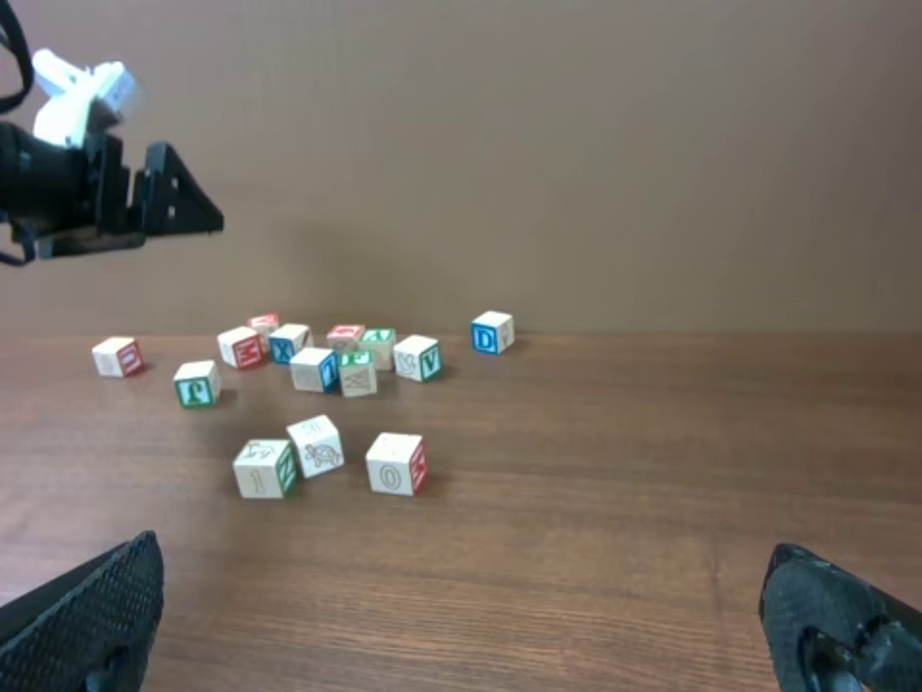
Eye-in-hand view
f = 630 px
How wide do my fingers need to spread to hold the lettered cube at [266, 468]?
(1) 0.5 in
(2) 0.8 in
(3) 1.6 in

(3)

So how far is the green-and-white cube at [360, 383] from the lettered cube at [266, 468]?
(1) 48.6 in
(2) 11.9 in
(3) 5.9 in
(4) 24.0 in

(3)

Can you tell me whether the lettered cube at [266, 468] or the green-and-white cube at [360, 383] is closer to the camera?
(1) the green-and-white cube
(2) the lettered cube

(2)

